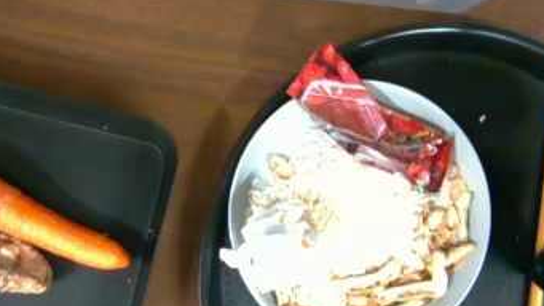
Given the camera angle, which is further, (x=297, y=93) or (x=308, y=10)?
(x=308, y=10)

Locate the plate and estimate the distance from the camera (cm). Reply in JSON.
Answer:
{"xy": [243, 187], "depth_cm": 35.1}

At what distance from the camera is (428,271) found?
14.37 inches

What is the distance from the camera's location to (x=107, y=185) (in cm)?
35.3

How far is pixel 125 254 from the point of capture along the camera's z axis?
0.335 metres

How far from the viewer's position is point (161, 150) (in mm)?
361

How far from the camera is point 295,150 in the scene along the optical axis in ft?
1.186

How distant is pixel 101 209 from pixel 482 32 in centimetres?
29.8

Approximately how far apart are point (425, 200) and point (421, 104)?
6.7cm

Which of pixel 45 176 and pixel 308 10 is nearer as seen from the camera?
pixel 45 176

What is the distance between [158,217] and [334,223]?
0.121m

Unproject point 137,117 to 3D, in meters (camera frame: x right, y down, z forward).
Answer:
(-0.089, -0.023, 0.344)

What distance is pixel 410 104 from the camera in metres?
0.371

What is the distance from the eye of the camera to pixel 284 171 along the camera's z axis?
360 millimetres

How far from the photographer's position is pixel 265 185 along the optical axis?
0.359 m

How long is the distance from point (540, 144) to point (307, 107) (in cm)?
19.5

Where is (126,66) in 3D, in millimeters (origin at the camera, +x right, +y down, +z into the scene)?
(-102, -61, 369)
